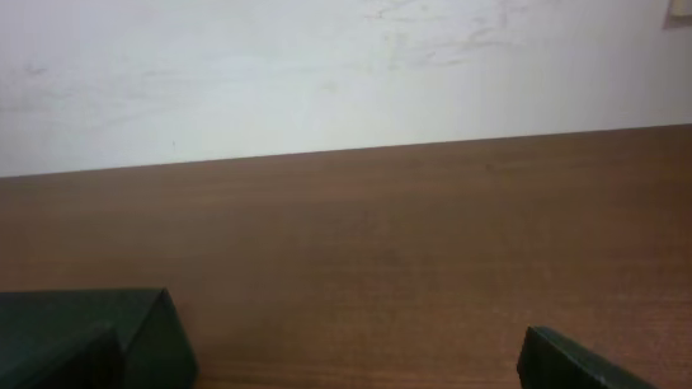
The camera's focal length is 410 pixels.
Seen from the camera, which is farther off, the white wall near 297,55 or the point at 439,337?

The white wall near 297,55 is deeper.

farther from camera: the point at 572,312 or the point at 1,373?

The point at 572,312, it's more distant.

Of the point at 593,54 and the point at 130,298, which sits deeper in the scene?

The point at 593,54 is deeper.

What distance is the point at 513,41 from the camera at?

Approximately 0.553 meters.

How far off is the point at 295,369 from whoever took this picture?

The point at 295,369 sits about 0.296 meters away.

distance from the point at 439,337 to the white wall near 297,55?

Around 0.429 meters.

